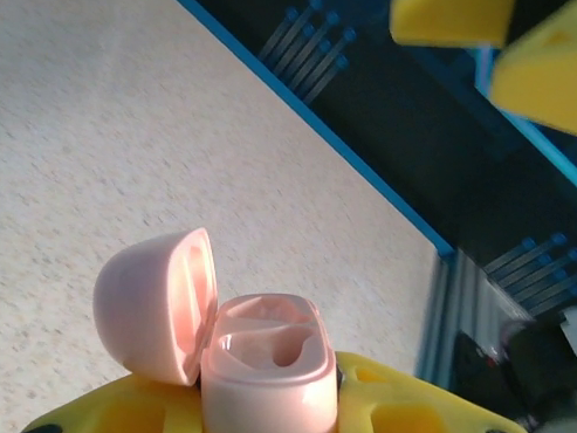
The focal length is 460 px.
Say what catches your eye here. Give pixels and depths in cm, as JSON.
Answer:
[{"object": "lid", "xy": [155, 300], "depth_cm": 6.4}]

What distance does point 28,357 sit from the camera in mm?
284

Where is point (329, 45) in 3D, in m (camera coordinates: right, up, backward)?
(0.065, 0.276, -0.734)

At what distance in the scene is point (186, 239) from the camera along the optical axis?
0.08m

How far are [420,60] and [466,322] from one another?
392mm

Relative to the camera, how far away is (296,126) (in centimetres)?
70.3

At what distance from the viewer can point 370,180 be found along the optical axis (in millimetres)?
768

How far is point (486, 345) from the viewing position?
65.4 centimetres

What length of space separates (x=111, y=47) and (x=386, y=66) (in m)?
0.41

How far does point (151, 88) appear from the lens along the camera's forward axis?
53.6cm

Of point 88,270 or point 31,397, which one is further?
point 88,270

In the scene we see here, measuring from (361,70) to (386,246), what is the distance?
0.948 ft

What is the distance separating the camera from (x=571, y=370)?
0.44 meters

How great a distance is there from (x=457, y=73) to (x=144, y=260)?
0.71m

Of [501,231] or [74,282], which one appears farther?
[501,231]

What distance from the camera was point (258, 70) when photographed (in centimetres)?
76.7

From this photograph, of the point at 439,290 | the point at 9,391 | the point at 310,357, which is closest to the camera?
the point at 310,357

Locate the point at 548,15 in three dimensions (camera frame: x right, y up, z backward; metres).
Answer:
(0.103, 0.080, -0.184)
